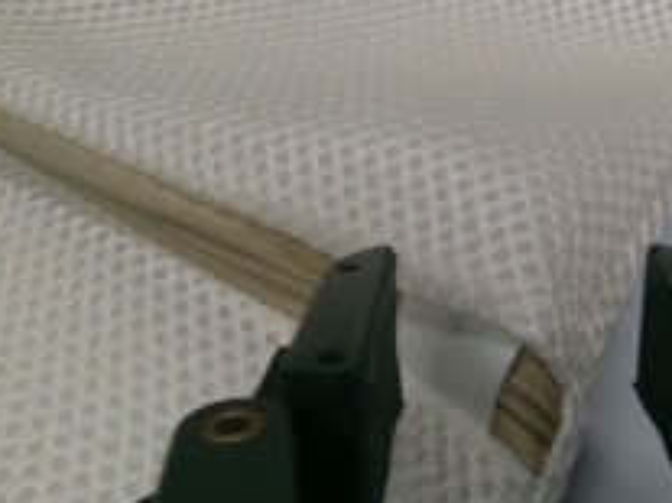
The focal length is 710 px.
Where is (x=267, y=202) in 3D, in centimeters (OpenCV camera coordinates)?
(-1.3, -1.0, 14.8)

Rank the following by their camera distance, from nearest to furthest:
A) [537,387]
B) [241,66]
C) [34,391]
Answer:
1. [537,387]
2. [34,391]
3. [241,66]

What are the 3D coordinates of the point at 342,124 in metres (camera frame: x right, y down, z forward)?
(0.002, -0.027, 0.151)

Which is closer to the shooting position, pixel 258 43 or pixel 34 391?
pixel 34 391

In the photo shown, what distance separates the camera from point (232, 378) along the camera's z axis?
137mm

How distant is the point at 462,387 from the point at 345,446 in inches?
1.90

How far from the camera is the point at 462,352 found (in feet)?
0.392

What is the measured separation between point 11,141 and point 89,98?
23 mm

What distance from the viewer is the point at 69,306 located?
0.160m

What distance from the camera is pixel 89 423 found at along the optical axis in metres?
0.137

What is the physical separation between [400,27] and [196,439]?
15.3 centimetres

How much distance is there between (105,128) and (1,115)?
0.034m

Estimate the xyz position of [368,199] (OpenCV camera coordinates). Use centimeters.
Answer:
(0.7, -1.0, 13.7)

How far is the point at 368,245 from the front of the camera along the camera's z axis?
135mm

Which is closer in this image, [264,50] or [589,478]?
[589,478]

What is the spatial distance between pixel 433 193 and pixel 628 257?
0.042 meters

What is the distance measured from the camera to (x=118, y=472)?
5.02 inches

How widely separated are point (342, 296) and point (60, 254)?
105mm

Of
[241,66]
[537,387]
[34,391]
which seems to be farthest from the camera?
[241,66]

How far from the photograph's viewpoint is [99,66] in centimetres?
19.7

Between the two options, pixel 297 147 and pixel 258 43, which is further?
pixel 258 43

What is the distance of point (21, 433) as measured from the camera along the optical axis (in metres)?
0.137

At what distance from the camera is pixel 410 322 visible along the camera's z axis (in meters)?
0.128
